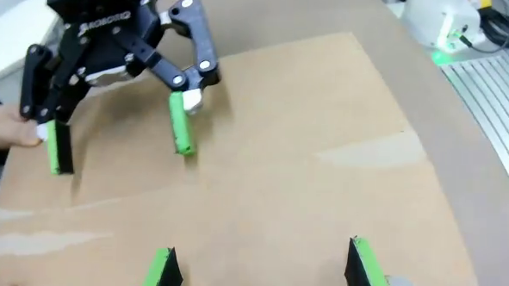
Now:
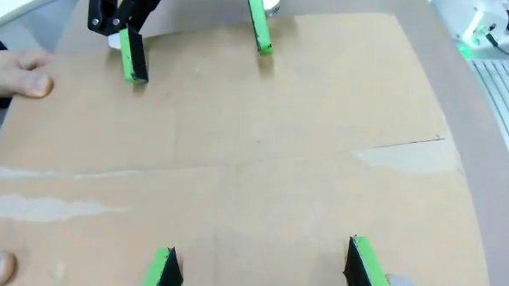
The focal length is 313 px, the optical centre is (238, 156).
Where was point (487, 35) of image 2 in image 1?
[461, 37]
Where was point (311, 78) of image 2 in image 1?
[272, 104]
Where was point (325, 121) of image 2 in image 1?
[287, 141]
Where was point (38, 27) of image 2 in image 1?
hidden
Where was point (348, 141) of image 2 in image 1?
[309, 156]
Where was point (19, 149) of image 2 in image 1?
[17, 193]
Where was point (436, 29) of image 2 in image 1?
[404, 41]
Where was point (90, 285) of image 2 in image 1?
out of view
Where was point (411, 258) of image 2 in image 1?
[379, 256]
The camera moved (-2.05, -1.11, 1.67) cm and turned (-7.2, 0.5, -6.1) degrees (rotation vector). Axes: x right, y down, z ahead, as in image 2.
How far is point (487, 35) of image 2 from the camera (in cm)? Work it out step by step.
Match in image 1: (461, 37)
Lens distortion: too large to triangulate
Depth ≈ 45.4 cm
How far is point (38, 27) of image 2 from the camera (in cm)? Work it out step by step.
Match in image 1: hidden, so can't triangulate
Depth ≈ 85.8 cm
